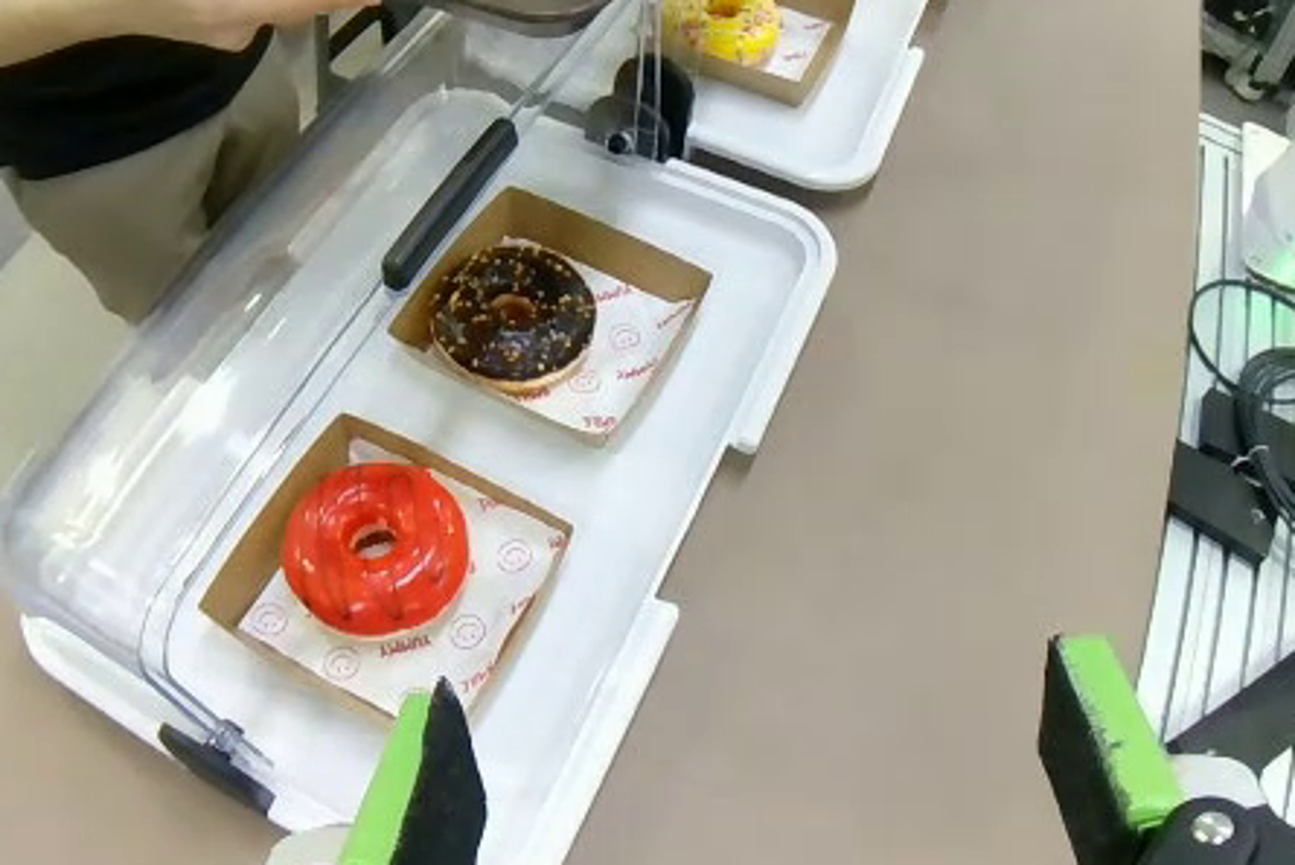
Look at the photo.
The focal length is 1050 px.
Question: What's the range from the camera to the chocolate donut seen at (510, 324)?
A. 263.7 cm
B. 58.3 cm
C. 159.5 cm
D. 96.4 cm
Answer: B

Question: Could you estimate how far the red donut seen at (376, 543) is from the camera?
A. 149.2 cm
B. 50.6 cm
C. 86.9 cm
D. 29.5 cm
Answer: B

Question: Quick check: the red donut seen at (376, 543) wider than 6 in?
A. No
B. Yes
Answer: A

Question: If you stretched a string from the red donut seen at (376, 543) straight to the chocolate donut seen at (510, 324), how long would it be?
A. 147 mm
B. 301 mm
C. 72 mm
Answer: A

